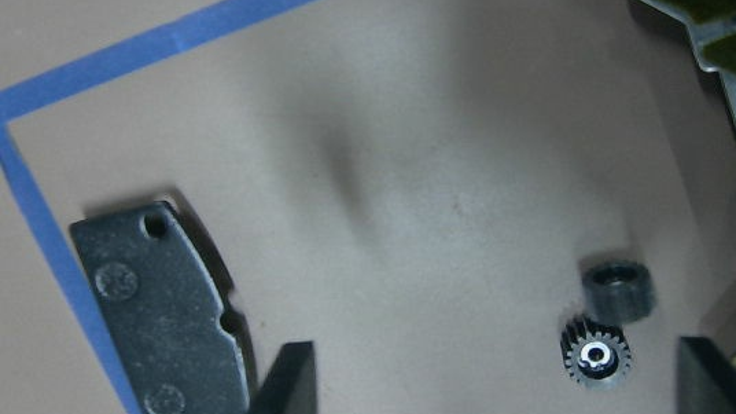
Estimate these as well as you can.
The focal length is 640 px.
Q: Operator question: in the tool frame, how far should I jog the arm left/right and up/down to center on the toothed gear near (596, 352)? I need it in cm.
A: 3.8 centimeters right, 2.2 centimeters down
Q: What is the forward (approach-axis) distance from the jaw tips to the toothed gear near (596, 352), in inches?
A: about 1.9 inches
